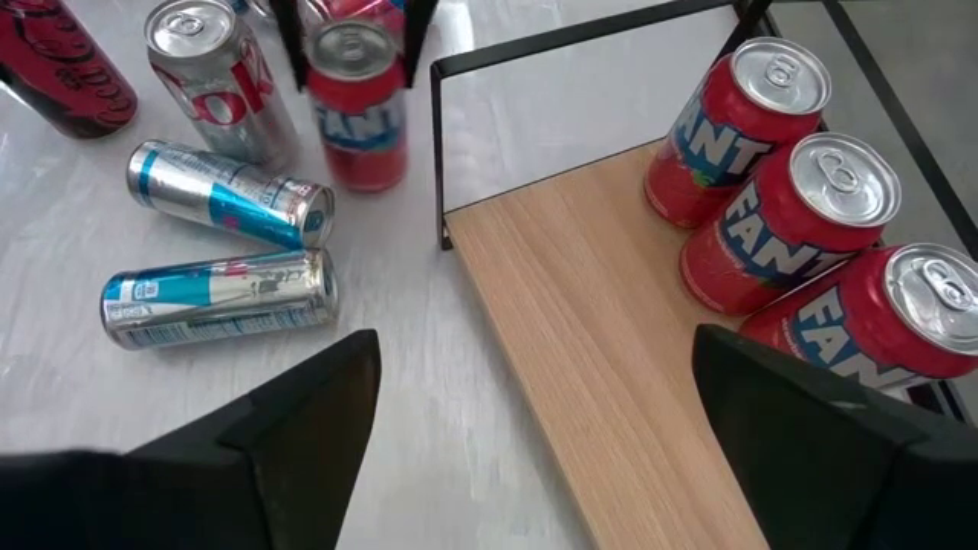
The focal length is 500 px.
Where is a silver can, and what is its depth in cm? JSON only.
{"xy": [208, 63], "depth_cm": 29.9}
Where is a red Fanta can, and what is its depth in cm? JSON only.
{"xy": [355, 60], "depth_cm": 29.8}
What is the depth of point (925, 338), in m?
0.21
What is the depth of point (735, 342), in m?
0.10
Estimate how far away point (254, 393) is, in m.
0.07
